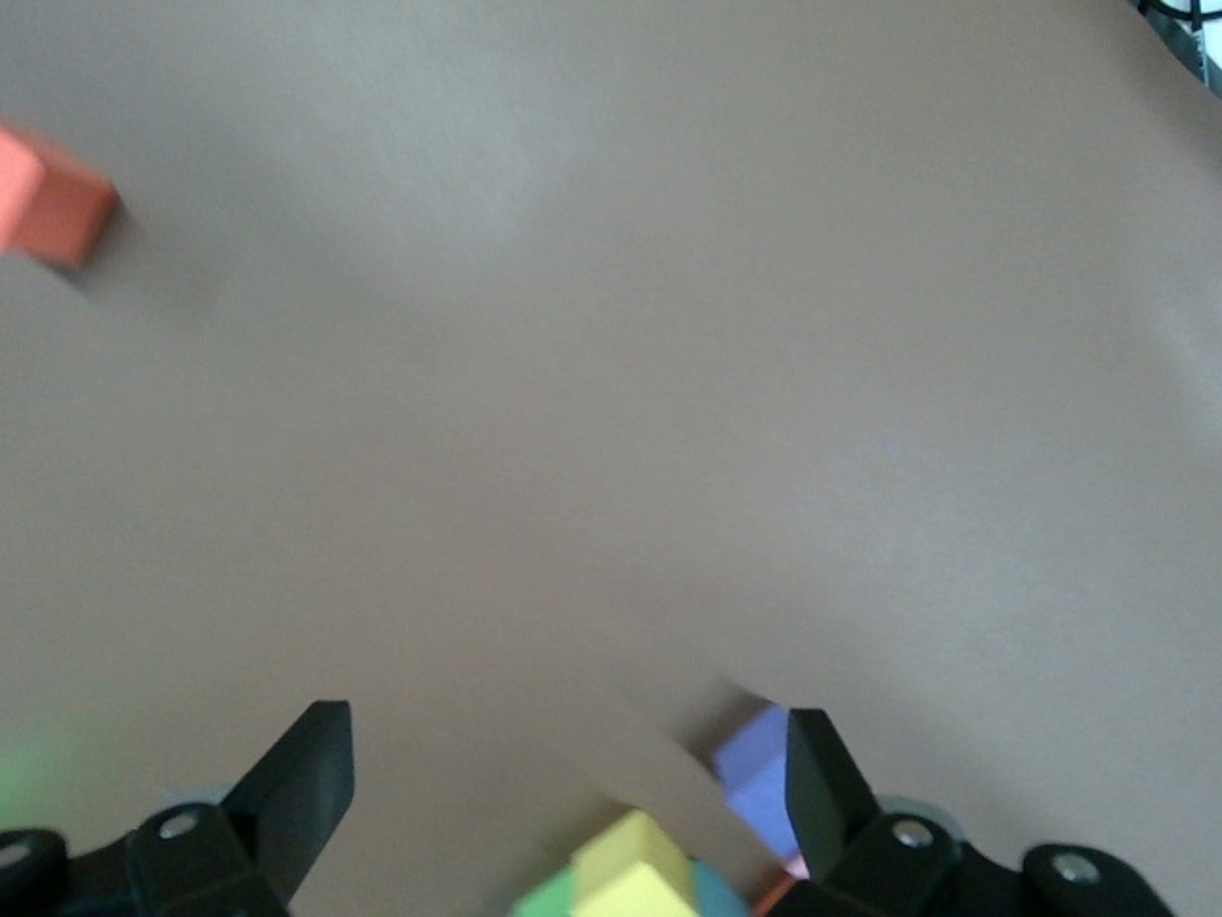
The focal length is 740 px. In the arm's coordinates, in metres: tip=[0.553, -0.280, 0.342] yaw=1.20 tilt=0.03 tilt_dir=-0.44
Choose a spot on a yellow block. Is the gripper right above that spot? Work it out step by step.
Yellow block: pixel (634, 874)
Going straight down, the gripper lands at: (603, 495)
Error right in the image ≈ 0.017 m
Error up in the image ≈ -0.248 m
Image right, in the arm's axes = (cos(yaw), sin(yaw)) = (cos(1.20), sin(1.20)) = (0.362, 0.932)
Image up, in the arm's axes = (-sin(yaw), cos(yaw)) = (-0.932, 0.362)
Move = error right * image right + error up * image up = 0.017 * (0.362, 0.932) + (-0.248) * (-0.932, 0.362) = (0.237, -0.074) m
New position = tip + move = (0.553, -0.280) + (0.237, -0.074) = (0.790, -0.354) m
Distance to move = sqrt(0.237^2 + (-0.074)^2) = 0.248 m
Lined up (within 0.02 m)? 0.248 >= 0.02, so no
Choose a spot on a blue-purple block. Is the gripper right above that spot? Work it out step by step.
Blue-purple block: pixel (749, 765)
Going straight down, the gripper lands at: (603, 495)
Error right in the image ≈ 0.096 m
Error up in the image ≈ -0.181 m
Image right, in the arm's axes = (cos(yaw), sin(yaw)) = (cos(1.20), sin(1.20)) = (0.362, 0.932)
Image up, in the arm's axes = (-sin(yaw), cos(yaw)) = (-0.932, 0.362)
Move = error right * image right + error up * image up = 0.096 * (0.362, 0.932) + (-0.181) * (-0.932, 0.362) = (0.203, 0.024) m
New position = tip + move = (0.553, -0.280) + (0.203, 0.024) = (0.756, -0.256) m
Distance to move = sqrt(0.203^2 + 0.024^2) = 0.204 m
Lined up (within 0.02 m)? 0.204 >= 0.02, so no
